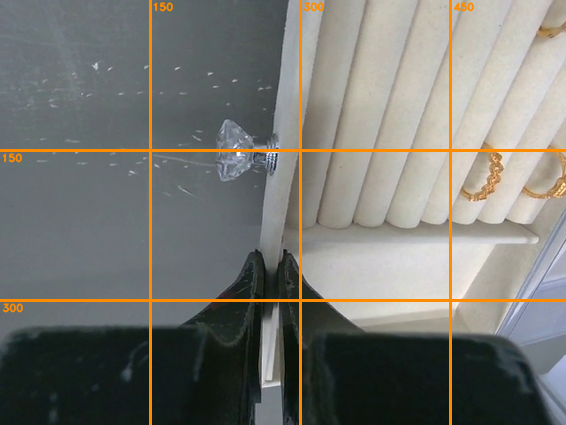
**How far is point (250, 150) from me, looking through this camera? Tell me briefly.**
0.122 meters from the camera.

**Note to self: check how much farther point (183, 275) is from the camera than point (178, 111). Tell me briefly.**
Close to 0.069 meters.

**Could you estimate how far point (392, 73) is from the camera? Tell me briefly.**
That's 0.158 meters.

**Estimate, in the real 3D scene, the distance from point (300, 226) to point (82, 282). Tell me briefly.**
Best guess: 0.157 meters.

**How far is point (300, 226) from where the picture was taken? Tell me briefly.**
Around 0.181 meters.

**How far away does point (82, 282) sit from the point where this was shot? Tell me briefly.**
Maybe 0.231 meters.

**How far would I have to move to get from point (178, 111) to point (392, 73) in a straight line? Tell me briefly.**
Estimated: 0.108 meters.

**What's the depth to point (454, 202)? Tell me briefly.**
That's 0.204 meters.

